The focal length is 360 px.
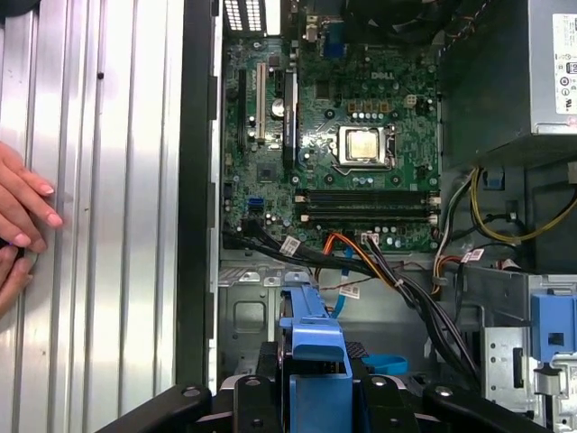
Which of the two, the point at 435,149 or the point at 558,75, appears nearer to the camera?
the point at 558,75

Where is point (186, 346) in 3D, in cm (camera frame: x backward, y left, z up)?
(-24.1, 6.8, -8.5)

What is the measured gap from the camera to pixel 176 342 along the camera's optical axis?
0.241 metres

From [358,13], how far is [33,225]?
1.346ft

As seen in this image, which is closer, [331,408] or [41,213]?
[331,408]

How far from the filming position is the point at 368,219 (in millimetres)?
398

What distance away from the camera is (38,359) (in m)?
0.410

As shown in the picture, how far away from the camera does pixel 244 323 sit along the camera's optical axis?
0.413 m

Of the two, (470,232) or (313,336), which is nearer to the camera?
(313,336)

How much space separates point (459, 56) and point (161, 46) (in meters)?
0.344

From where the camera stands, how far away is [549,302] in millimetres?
250

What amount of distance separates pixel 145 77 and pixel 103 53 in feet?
0.196

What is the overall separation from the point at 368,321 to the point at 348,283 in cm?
9.2

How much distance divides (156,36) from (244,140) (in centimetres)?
17.5

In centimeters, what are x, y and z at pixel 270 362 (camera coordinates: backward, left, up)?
(-13.4, 0.6, -5.3)

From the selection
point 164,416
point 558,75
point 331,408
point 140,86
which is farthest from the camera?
point 140,86

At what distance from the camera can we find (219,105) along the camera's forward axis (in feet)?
0.845

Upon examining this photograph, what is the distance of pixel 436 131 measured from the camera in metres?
0.415

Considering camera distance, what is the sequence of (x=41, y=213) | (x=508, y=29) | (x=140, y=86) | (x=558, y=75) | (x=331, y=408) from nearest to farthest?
(x=331, y=408) → (x=558, y=75) → (x=508, y=29) → (x=41, y=213) → (x=140, y=86)

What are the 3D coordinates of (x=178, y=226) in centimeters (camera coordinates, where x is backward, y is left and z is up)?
(-24.4, 7.4, -0.4)

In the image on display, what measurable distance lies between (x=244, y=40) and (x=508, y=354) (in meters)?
0.406

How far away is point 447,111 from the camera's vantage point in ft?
1.353

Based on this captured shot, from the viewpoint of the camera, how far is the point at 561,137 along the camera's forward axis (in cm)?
27.6
